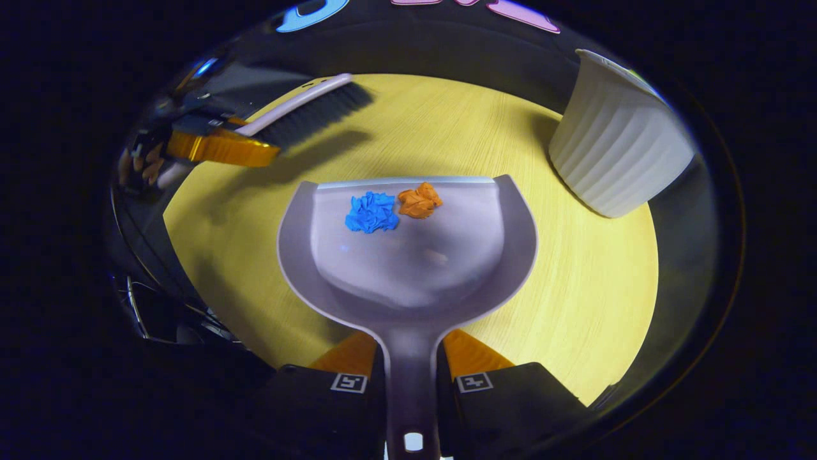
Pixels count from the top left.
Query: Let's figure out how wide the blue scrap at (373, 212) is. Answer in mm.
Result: approx. 39 mm
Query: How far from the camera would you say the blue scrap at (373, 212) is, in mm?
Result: approx. 164 mm
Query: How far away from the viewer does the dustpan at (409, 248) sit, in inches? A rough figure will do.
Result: approx. 6 in
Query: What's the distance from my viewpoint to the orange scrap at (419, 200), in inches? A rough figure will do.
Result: approx. 6 in
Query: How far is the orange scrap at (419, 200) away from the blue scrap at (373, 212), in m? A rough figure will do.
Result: approx. 0.04 m
